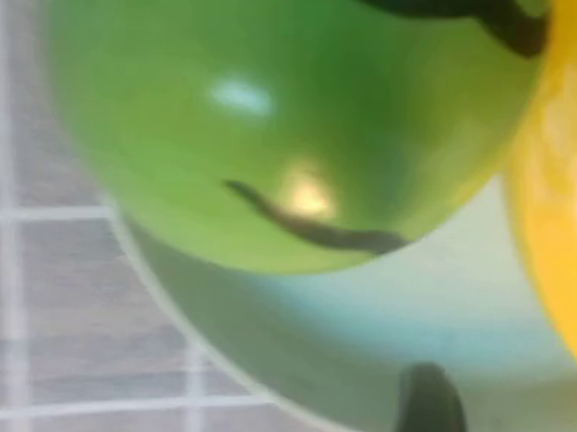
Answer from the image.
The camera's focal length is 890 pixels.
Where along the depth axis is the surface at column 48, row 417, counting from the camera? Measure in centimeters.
20.3 cm.
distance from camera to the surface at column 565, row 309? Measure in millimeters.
166 mm.
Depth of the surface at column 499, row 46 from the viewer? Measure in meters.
0.114 m.
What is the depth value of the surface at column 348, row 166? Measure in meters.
0.111 m.
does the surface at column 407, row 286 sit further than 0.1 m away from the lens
Yes.
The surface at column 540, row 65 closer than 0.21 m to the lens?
Yes.
